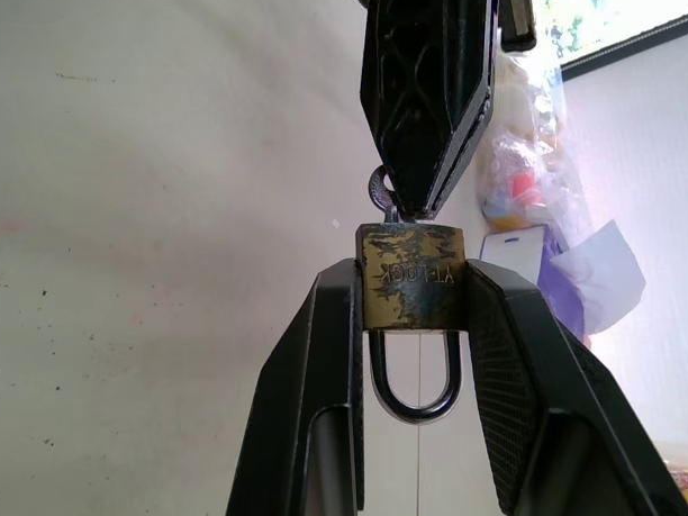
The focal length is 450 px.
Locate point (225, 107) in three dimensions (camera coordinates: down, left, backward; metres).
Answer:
(-0.067, 0.052, -0.195)

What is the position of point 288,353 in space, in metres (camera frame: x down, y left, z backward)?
(0.014, 0.008, -0.067)

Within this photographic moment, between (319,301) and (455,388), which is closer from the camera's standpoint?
(319,301)

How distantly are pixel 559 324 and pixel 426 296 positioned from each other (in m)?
0.029

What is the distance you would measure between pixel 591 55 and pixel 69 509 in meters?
0.932

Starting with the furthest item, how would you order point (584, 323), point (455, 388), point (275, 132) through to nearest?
point (584, 323)
point (275, 132)
point (455, 388)

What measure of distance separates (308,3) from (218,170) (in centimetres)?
13.8

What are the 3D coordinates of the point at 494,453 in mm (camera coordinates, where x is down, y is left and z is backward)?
(33, -25, -75)

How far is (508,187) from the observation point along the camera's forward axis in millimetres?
415

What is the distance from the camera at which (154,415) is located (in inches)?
5.64

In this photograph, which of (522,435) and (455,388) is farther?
(455,388)

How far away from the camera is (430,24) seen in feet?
0.309

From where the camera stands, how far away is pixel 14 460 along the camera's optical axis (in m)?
0.111

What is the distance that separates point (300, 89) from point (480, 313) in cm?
19.1

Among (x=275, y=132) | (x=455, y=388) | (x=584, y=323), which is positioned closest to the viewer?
(x=455, y=388)

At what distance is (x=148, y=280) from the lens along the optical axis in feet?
0.493

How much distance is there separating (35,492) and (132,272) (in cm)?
6.6

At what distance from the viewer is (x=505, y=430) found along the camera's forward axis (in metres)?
0.069

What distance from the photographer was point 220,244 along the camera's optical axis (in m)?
0.179

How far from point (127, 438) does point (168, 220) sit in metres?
0.074

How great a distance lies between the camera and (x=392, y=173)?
0.343 ft

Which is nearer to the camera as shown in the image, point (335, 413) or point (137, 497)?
point (335, 413)

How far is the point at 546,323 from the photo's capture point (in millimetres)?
68
